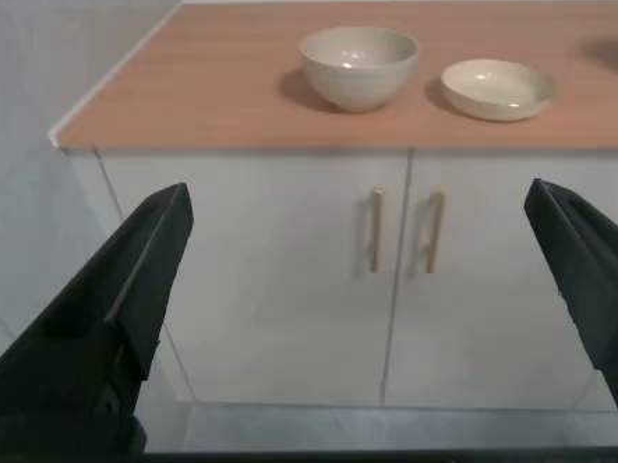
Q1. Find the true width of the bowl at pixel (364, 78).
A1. 12.6 centimetres

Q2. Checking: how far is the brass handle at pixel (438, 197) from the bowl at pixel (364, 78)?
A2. 17.8 centimetres

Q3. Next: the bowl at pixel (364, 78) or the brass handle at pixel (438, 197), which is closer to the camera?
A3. The bowl

